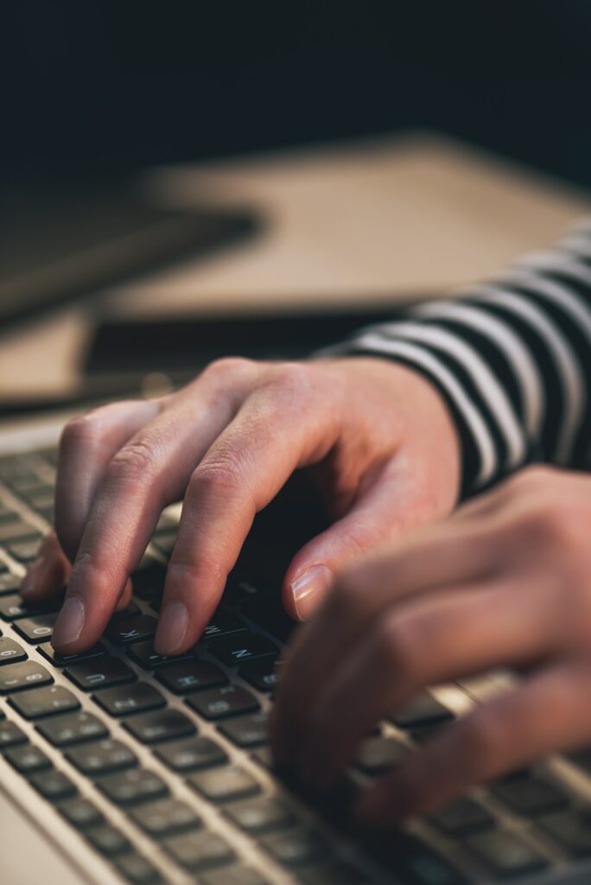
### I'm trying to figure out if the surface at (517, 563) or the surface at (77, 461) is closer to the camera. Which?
The surface at (517, 563).

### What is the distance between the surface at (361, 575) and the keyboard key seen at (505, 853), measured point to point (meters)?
0.057 meters.

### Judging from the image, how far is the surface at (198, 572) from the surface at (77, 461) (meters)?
0.055 meters.

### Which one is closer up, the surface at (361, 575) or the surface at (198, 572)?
The surface at (361, 575).

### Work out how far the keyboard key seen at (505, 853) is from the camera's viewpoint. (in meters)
0.324 meters.

